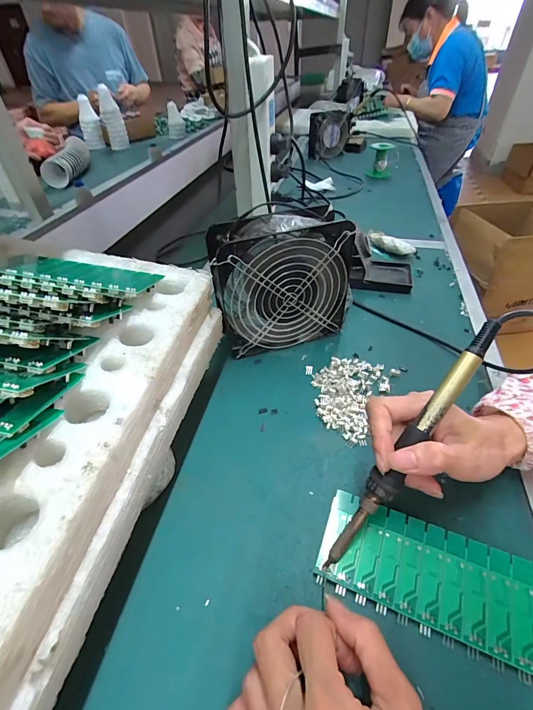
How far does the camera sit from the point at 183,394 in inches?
10.80

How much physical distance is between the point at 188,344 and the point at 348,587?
0.218 meters

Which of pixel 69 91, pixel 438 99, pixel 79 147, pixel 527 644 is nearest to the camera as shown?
pixel 527 644

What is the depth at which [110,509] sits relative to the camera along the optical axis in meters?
0.200

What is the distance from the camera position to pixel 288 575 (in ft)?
0.802

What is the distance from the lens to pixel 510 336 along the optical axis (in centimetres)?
158.8

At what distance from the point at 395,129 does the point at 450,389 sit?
4.570 feet

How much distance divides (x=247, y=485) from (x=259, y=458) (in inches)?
1.16

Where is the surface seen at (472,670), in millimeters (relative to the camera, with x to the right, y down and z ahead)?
(126, 193, 205)

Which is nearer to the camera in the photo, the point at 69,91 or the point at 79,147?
the point at 79,147

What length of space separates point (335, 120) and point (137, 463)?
48.38 inches

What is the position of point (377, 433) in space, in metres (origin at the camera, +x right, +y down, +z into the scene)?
(0.077, 0.055, 0.233)

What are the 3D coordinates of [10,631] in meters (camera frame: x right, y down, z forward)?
(-0.103, 0.112, 0.136)

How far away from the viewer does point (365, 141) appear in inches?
45.72

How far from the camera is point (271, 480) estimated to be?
0.981 feet

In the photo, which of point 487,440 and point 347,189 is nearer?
point 487,440

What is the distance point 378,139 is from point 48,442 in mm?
1408

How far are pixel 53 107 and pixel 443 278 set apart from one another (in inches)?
74.78

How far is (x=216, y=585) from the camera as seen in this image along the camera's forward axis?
0.242 metres

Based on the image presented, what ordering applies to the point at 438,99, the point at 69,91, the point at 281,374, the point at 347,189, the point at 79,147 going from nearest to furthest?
the point at 281,374
the point at 347,189
the point at 79,147
the point at 438,99
the point at 69,91

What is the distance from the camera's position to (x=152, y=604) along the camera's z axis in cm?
23.2

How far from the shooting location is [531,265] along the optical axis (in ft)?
4.490
